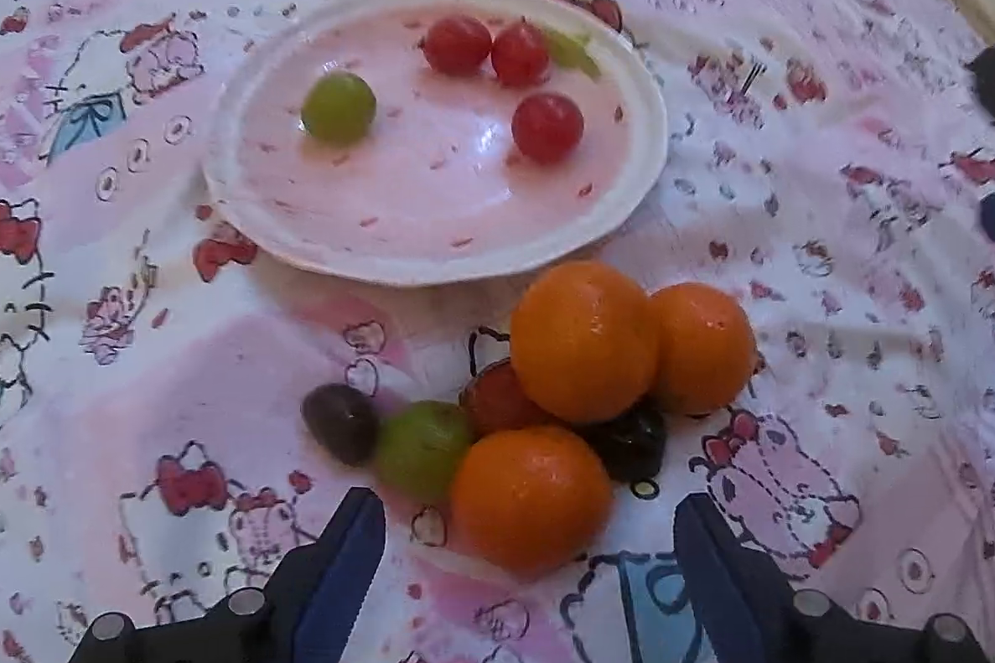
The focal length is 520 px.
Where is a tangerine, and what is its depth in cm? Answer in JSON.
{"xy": [582, 329], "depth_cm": 12.8}
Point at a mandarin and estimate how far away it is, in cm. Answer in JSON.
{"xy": [707, 344], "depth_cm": 14.8}
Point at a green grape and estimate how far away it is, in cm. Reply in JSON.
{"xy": [339, 102], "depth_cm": 18.8}
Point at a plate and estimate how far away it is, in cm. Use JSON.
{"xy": [432, 200], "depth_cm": 19.8}
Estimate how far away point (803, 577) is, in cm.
13.7
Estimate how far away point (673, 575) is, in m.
0.137
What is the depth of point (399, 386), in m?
0.168
